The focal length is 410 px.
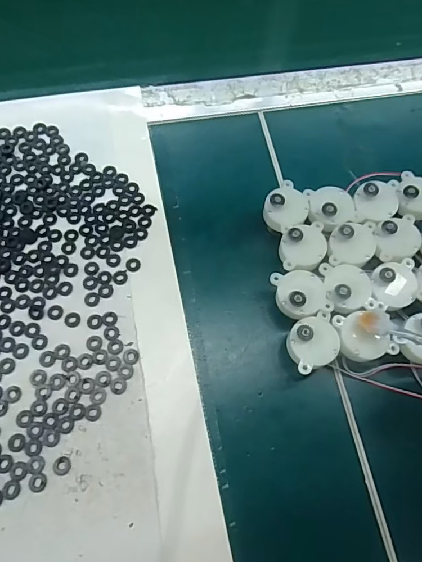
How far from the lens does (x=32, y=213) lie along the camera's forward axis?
30.9cm

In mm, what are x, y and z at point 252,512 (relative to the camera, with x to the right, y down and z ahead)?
(26, 142, 248)

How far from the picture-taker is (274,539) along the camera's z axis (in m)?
0.24

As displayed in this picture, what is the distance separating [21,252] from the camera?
298 mm

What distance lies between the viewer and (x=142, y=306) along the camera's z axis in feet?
0.95

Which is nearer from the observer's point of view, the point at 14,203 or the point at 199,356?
the point at 199,356

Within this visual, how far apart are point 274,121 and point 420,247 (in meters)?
0.16

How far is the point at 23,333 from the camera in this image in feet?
0.91

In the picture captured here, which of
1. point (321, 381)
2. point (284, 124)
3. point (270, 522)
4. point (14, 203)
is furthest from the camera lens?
point (284, 124)

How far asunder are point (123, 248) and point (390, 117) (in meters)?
0.26

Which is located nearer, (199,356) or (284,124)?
(199,356)

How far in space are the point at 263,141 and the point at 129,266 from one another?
0.16 m

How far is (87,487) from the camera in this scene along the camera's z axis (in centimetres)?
24.6

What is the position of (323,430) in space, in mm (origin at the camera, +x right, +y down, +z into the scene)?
(74, 98, 267)

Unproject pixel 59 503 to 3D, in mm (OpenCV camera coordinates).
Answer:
(-90, 133, 242)

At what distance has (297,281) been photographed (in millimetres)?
276

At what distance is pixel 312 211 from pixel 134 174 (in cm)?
14.3

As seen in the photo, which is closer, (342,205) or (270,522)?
(270,522)

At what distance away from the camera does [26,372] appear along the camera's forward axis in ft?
0.88

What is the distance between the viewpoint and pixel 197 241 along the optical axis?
0.31 metres

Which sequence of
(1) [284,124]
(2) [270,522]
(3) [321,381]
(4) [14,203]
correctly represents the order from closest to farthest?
1. (2) [270,522]
2. (3) [321,381]
3. (4) [14,203]
4. (1) [284,124]

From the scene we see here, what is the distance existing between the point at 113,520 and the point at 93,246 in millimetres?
181

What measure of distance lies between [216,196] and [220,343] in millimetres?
120
